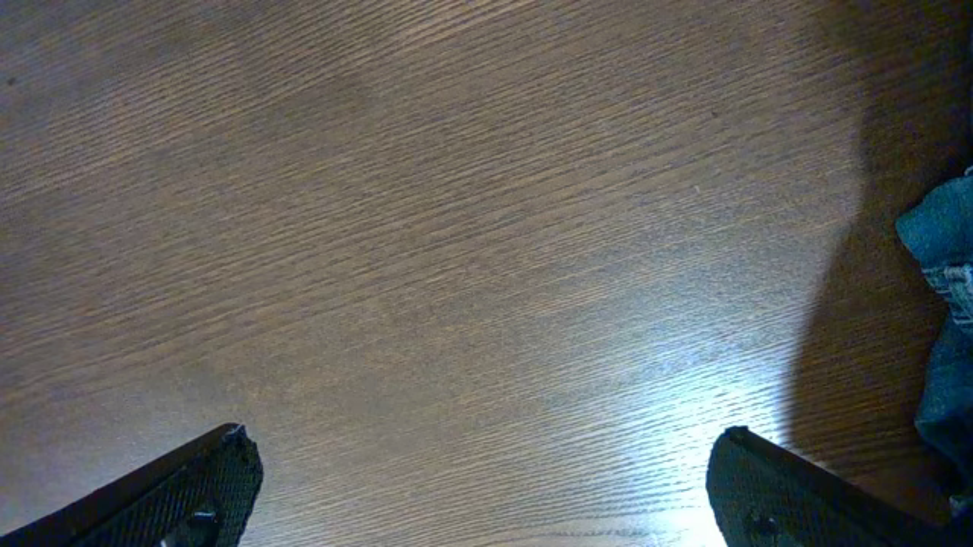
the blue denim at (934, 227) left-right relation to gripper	Right.
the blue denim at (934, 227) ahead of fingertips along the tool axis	139 mm.
